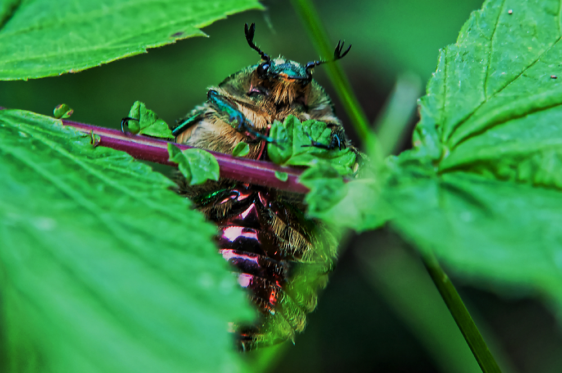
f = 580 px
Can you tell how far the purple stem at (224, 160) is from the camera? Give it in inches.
1.2
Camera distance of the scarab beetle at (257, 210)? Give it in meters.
0.036
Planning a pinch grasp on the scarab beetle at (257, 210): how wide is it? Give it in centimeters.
1.1
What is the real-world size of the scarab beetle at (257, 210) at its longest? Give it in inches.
0.8
